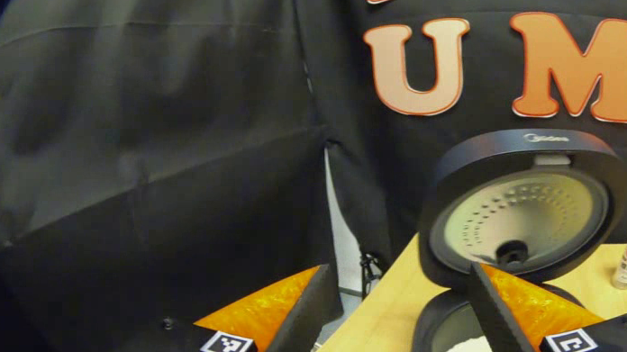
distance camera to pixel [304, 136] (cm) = 93.5
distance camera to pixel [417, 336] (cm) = 27.5
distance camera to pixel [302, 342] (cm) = 10.2
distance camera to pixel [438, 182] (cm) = 21.8
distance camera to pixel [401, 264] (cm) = 67.0
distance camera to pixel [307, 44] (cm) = 93.3
